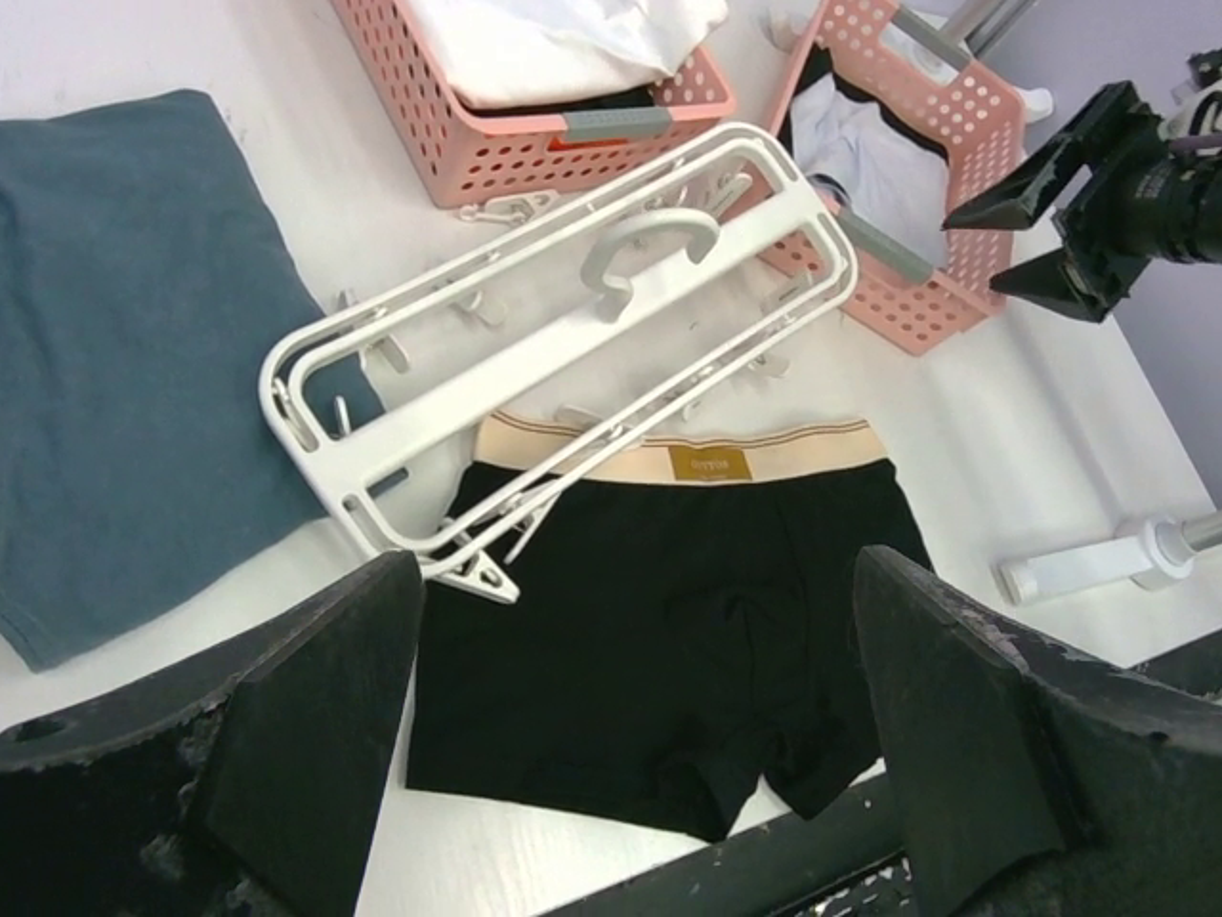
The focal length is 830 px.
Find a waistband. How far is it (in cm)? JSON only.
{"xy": [810, 449], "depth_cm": 55.4}
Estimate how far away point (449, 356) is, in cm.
47.3
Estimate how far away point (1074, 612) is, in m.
0.611
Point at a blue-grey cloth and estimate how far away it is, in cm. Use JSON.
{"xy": [63, 287], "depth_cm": 36.4}
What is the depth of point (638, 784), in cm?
41.1
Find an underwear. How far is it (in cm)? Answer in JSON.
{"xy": [659, 682], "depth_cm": 43.7}
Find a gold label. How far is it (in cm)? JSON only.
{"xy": [715, 463], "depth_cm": 51.6}
